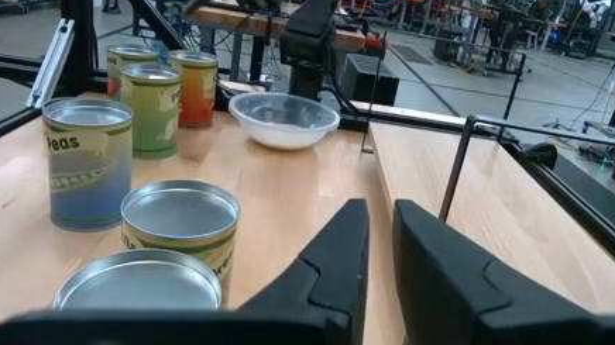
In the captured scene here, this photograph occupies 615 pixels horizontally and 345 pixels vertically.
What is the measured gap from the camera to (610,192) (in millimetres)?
2795

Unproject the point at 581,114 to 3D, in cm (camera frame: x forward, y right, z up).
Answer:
(329.5, 207.3, 43.6)

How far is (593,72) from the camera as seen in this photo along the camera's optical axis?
4.056 m

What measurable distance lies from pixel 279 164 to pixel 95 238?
257mm

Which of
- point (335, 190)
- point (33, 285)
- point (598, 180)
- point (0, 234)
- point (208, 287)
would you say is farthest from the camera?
point (598, 180)

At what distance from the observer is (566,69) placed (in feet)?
13.483

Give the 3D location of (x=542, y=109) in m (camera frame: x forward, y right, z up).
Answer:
(3.354, 1.794, 0.484)

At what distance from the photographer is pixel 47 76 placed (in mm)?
652

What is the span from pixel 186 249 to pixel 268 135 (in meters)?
0.370

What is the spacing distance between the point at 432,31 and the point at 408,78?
874 millimetres

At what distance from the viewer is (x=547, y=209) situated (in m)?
0.497

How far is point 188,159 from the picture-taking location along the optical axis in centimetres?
56.7

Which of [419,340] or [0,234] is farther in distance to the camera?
[0,234]

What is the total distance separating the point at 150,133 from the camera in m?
0.545

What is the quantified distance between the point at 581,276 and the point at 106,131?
1.362 feet

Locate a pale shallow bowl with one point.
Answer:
(284,118)

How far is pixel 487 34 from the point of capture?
4.221m

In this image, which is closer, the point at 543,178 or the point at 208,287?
the point at 208,287
